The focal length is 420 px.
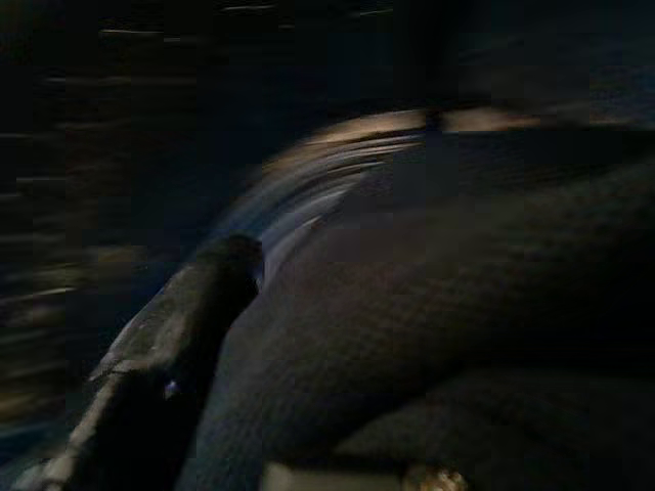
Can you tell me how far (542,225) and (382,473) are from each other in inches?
1.44

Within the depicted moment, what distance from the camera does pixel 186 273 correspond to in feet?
0.245

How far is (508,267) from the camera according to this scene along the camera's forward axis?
0.053 metres

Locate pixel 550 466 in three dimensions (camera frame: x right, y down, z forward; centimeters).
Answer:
(2.8, 2.8, 5.2)

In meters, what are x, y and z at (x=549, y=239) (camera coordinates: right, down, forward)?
(0.028, 0.000, 0.052)

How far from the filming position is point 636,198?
0.159 feet

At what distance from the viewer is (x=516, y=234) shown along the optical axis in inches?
2.11

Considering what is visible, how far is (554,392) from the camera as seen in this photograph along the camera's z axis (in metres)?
0.055

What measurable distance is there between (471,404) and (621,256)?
0.027 meters

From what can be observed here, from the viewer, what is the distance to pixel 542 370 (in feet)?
0.187

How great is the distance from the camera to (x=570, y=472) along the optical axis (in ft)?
0.167

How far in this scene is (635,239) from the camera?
50 millimetres

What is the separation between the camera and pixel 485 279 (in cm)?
5.4

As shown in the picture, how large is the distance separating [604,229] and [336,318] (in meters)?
0.035

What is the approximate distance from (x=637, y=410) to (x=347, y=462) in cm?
3.7

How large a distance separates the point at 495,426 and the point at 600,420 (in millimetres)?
13

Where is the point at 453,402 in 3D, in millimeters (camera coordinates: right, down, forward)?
(17, 22, 57)
